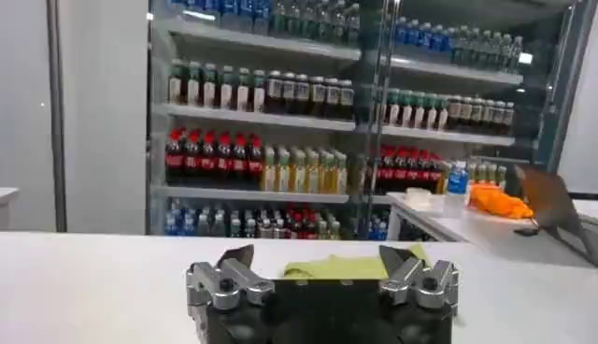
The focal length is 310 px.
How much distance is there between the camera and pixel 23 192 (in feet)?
5.87

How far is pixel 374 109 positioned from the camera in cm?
140.6

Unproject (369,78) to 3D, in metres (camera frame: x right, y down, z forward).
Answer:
(0.321, -0.452, 1.425)

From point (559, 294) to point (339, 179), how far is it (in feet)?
3.29

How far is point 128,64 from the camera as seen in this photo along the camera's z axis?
176.3 centimetres

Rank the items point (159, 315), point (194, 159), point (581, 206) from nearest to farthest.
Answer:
1. point (159, 315)
2. point (194, 159)
3. point (581, 206)

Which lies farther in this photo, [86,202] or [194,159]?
[86,202]

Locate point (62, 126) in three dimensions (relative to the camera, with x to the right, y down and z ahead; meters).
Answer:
(-1.378, -0.285, 1.771)

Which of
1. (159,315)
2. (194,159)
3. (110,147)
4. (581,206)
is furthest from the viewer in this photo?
(110,147)

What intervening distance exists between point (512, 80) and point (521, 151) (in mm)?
405

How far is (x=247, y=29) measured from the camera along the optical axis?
4.634ft

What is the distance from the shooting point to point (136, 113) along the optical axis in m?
1.80

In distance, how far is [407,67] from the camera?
157.6 centimetres

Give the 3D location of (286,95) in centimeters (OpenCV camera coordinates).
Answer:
(-6.4, -37.6, 145.2)

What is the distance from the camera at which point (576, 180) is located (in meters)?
2.61

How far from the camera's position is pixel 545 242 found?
3.139 ft

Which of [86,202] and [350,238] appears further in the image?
[86,202]

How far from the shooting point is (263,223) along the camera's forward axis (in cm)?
149.9

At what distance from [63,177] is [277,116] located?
1.38 meters

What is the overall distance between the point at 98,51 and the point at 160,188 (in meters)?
1.00

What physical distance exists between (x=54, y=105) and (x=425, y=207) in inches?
80.43

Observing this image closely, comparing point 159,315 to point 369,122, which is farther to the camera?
point 369,122

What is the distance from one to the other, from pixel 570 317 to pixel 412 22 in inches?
57.71
